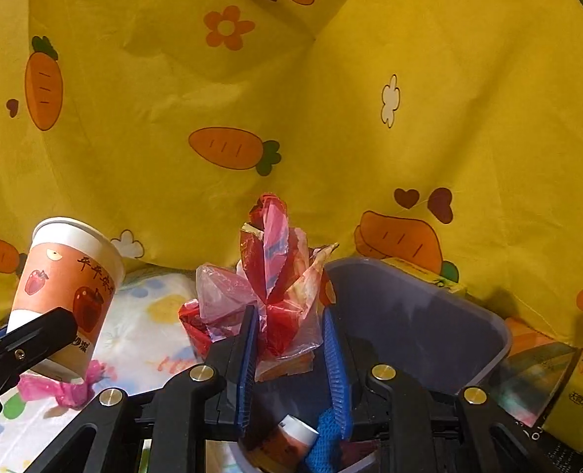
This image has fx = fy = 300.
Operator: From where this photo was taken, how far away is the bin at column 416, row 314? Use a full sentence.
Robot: From the viewpoint of this photo, the bin at column 416, row 314 is 11.9 inches away.
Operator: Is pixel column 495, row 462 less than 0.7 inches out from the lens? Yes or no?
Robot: no
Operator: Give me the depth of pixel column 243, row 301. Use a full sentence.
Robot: Pixel column 243, row 301 has a depth from the camera of 4.8 inches.
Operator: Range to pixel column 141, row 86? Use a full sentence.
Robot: Pixel column 141, row 86 has a depth from the camera of 17.7 inches.
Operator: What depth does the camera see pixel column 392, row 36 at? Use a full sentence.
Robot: Pixel column 392, row 36 has a depth from the camera of 12.5 inches.
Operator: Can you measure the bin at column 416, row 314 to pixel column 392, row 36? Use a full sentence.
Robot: distance from the bin at column 416, row 314 to pixel column 392, row 36 is roughly 13.5 inches
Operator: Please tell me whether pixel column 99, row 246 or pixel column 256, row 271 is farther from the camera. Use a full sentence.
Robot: Of pixel column 99, row 246 and pixel column 256, row 271, the more remote from the camera is pixel column 99, row 246.
